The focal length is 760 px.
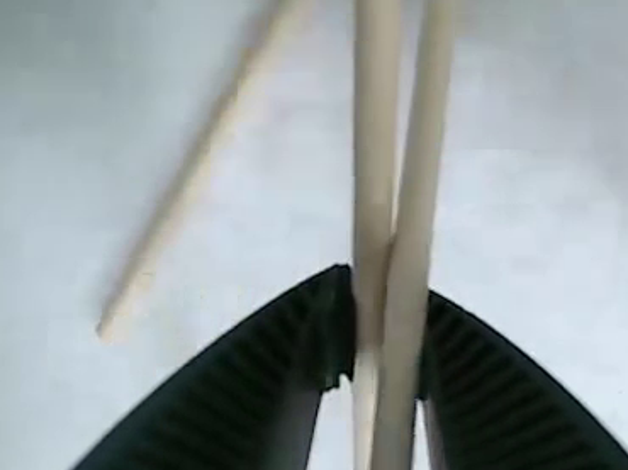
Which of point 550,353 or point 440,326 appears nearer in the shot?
point 440,326

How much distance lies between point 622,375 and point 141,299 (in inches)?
5.08

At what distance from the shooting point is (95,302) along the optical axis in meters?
0.184

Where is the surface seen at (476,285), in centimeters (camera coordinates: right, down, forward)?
(4.1, 1.3, 19.3)

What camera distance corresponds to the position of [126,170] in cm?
17.6

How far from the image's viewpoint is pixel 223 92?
172mm

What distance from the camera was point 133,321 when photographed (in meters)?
0.187

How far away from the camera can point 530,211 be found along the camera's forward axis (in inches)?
7.38

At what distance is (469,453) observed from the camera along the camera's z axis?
0.317 ft

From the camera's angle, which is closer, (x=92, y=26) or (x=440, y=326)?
(x=440, y=326)

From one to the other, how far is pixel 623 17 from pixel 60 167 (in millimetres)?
132

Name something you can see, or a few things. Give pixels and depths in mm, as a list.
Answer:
- white table [29, 0]: 163 mm

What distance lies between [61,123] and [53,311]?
43mm

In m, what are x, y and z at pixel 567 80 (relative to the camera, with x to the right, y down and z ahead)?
(0.061, -0.037, 0.177)

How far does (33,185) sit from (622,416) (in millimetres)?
164

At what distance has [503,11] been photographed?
0.557ft

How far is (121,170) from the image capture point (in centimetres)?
17.6

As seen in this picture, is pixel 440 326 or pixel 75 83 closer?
pixel 440 326
